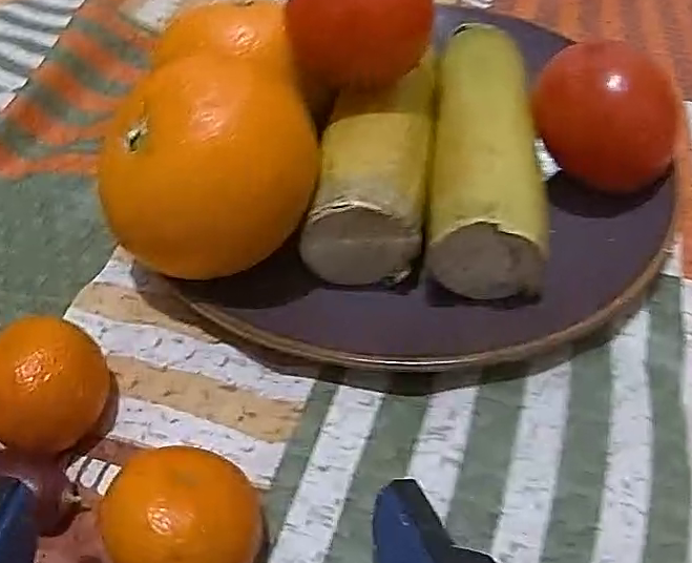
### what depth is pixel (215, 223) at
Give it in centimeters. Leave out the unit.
16

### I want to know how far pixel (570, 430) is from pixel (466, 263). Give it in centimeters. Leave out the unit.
5

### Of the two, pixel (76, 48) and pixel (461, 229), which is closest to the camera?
pixel (461, 229)

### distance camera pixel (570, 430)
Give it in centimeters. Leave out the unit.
15

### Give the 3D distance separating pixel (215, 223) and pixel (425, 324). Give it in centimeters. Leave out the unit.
6

